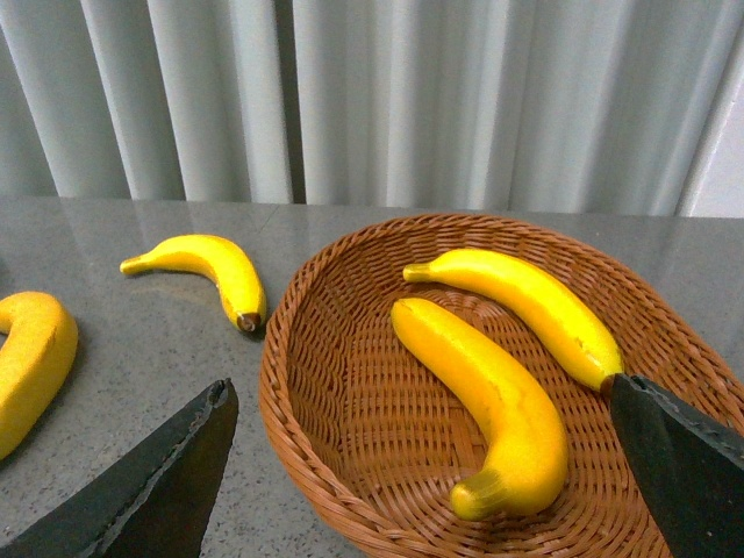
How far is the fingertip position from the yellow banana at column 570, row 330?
24.3 cm.
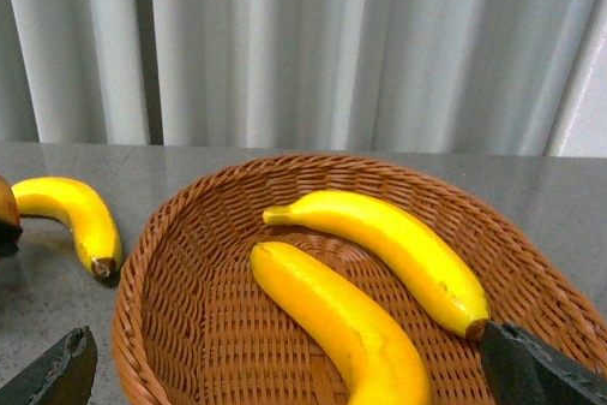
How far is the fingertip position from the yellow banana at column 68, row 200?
36.8 cm.
